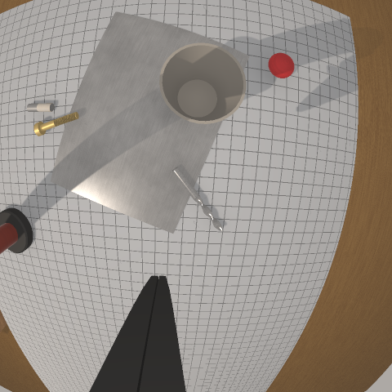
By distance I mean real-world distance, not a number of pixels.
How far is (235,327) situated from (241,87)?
441 mm

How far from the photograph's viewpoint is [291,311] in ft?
1.365

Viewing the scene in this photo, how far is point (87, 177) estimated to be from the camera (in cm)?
32.1

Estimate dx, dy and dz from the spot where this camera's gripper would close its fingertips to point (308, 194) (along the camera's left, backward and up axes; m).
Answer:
(-0.212, -0.236, 0.047)

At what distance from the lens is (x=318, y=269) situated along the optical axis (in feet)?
1.287

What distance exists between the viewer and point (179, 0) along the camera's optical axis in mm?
259

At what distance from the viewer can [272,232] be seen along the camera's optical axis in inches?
14.29

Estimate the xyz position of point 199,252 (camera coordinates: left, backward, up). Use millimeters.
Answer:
(-7, -364, -93)

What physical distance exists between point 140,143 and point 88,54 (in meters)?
0.174

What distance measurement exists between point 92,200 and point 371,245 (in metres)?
1.991

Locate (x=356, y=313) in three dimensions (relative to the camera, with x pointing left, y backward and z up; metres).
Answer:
(-1.633, -1.629, -1.153)

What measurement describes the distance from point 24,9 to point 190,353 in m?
0.821

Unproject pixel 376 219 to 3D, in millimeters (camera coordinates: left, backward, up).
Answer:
(-1440, -1369, -181)

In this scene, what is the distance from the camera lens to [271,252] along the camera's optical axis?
0.373m

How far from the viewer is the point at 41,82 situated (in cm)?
27.5

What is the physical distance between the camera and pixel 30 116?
0.288m

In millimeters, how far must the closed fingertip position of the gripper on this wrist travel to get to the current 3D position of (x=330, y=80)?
398

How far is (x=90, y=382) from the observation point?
1.549 feet

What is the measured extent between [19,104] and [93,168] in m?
0.191

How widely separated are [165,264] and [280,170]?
0.799 ft
